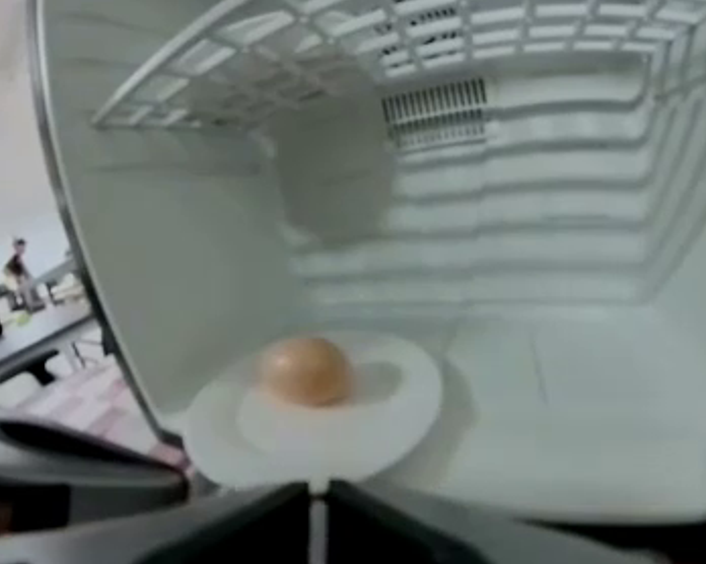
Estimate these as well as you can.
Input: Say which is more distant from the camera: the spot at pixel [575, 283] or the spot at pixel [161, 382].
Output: The spot at pixel [575, 283].
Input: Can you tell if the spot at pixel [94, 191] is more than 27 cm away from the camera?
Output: No.
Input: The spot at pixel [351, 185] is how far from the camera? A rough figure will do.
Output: 29 cm.
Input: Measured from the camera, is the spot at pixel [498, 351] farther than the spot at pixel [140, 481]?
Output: Yes.
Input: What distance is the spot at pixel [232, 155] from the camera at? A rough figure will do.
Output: 26 cm.
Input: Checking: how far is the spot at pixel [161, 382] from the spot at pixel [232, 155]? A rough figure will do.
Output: 21 cm.
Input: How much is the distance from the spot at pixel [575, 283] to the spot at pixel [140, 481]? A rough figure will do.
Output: 32 cm.
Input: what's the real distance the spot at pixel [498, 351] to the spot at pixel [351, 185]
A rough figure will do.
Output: 20 cm.
